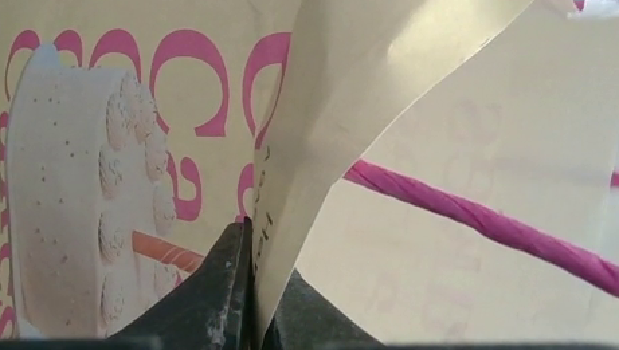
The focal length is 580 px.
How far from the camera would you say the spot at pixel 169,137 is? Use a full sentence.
The spot at pixel 169,137 has a depth from the camera of 14.6 cm.

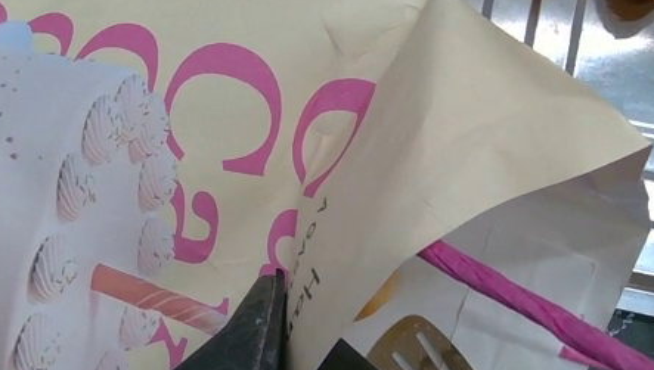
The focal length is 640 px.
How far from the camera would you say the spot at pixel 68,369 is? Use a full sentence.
The spot at pixel 68,369 has a depth from the camera of 15.5 cm.

